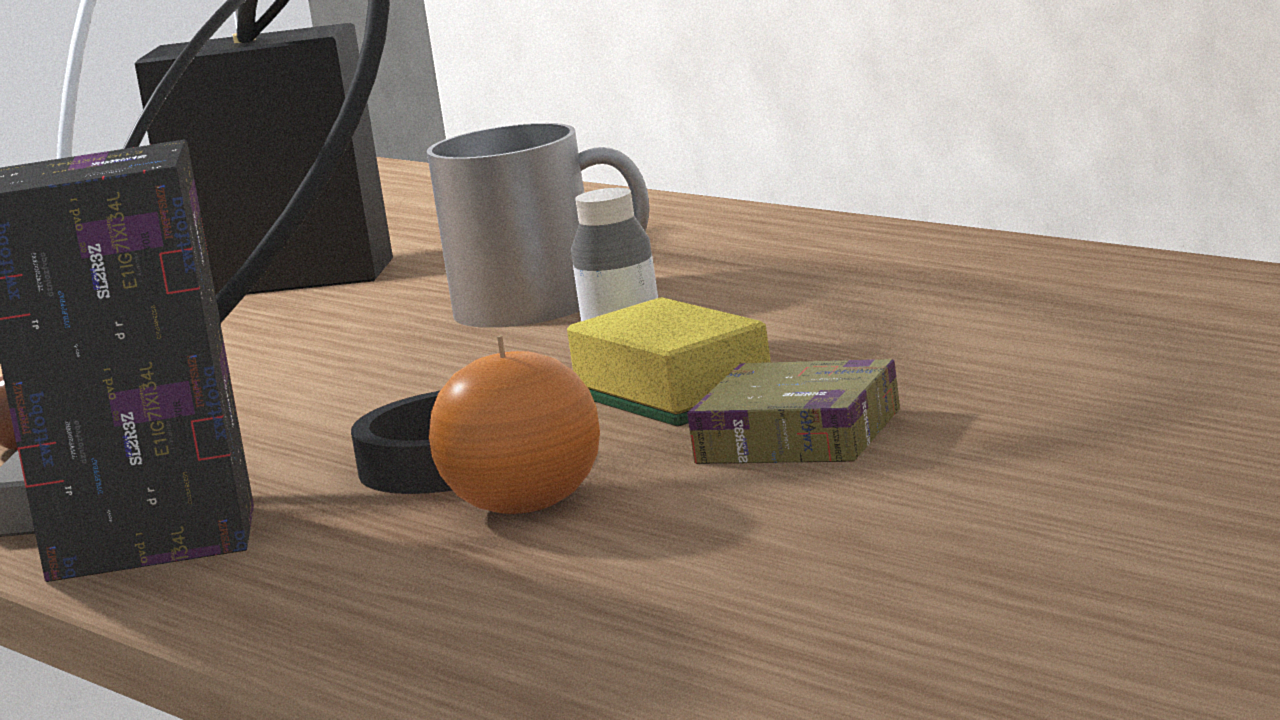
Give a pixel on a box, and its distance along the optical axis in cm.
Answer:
(794,412), 136.3 cm

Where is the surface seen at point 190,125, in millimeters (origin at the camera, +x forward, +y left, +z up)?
(1826, 280, 146)

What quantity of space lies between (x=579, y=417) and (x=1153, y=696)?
1.186 feet

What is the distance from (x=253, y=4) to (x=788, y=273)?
0.37 metres

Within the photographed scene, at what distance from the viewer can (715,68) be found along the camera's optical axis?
2.06 metres

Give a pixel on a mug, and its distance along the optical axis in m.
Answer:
(516, 219), 1.669 m

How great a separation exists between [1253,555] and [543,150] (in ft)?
2.00

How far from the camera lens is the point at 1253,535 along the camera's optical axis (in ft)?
3.92

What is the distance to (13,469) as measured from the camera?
144.3 centimetres

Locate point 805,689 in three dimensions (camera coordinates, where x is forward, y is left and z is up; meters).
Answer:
(1.105, -0.062, -0.124)

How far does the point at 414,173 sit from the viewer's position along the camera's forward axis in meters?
2.15

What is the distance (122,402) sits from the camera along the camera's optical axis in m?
1.33

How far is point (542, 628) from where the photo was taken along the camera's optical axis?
3.959ft

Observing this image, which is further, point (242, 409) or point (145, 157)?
point (242, 409)

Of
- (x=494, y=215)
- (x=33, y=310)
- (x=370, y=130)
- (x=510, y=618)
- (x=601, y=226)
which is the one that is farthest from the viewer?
(x=370, y=130)

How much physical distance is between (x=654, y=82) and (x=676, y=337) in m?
0.68

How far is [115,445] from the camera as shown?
1340 millimetres

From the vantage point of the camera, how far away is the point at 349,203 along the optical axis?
1827mm

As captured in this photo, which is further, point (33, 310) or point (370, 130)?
point (370, 130)
